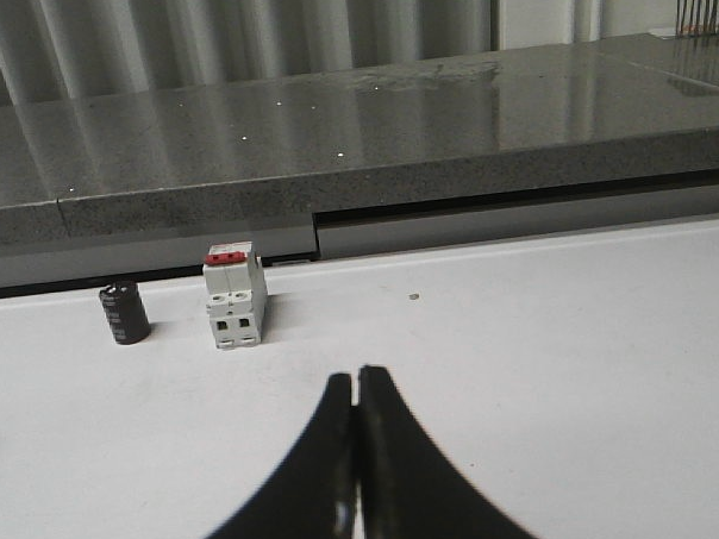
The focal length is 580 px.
What is the depth value of the spot at pixel <589, 503>?
Answer: 0.310 metres
Between the spot at pixel <195, 533> and the spot at pixel <717, 211>, what's the distance?
Answer: 0.556 metres
Estimate the distance that separates the spot at pixel <424, 271> and the spot at pixel <92, 236>.
Answer: 0.320 metres
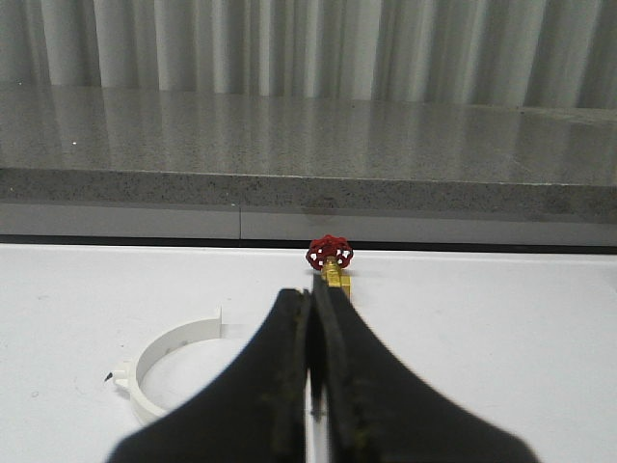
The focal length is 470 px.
What is the depth value of the spot at pixel <227, 64>?
Answer: 1.038 metres
Between the spot at pixel <428, 266> and the spot at pixel <451, 378>, what's the distance?
Answer: 0.191 metres
Estimate the distance that separates the spot at pixel <189, 47> and the spot at pixel <418, 354>.
Answer: 0.900 metres
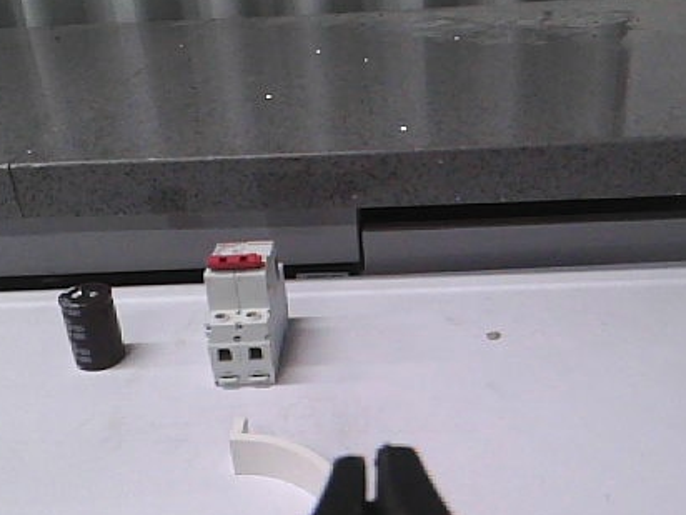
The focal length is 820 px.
What is the depth value of the spot at pixel <132, 409>?
Answer: 0.462 metres
Between the spot at pixel <658, 120> and the spot at pixel <170, 250>, what's the distance?
Answer: 0.348 metres
Estimate the distance that separates the spot at pixel <132, 409> and the spot at pixel <203, 467>.
Answer: 0.073 metres
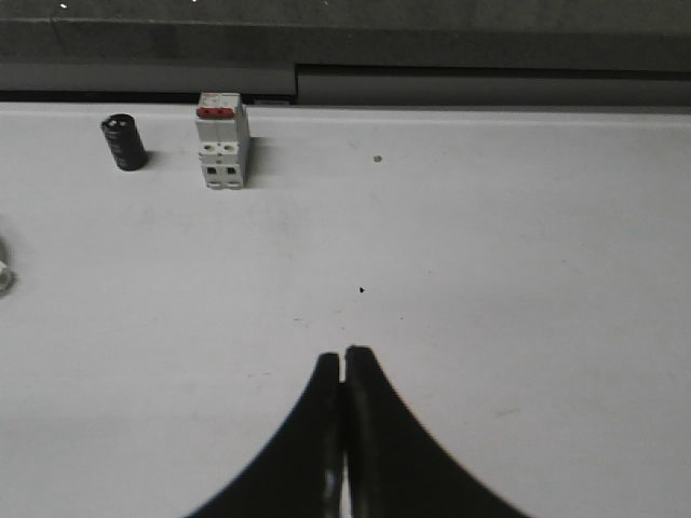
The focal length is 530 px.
What is the depth value of the spot at pixel <217, 142>?
Answer: 0.480 metres
Between the spot at pixel <292, 428> and the spot at pixel <217, 142>, what's the distance?
Answer: 0.429 metres
Estimate the distance that separates the spot at pixel <72, 220> and the spot at pixel <355, 97>.
Answer: 0.316 metres
